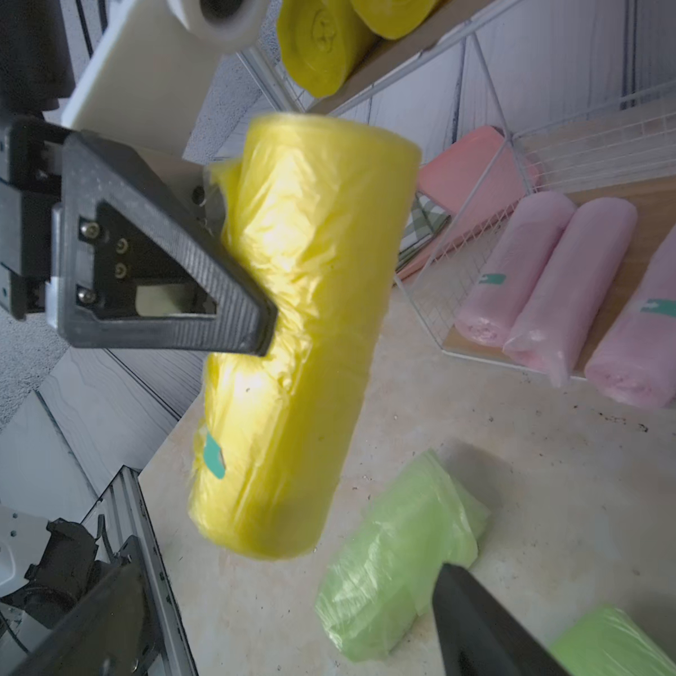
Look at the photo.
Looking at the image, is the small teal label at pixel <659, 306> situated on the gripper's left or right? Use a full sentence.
For alignment with the small teal label at pixel <659, 306>, the direction of travel is right.
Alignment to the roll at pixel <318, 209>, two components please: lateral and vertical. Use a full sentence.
For a straight-on approach to the roll at pixel <318, 209>, shift the end effector 6 mm to the right and 76 mm up.
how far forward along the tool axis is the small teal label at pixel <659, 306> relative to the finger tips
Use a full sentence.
Projected onto the approach axis, the distance from the fingertips to the small teal label at pixel <659, 306> comes to 149 mm.
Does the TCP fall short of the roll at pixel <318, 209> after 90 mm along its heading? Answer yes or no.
no
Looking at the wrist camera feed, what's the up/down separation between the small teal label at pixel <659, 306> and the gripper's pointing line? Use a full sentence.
Seen from the wrist camera, the small teal label at pixel <659, 306> sits off the gripper axis vertically, at 16 mm up.
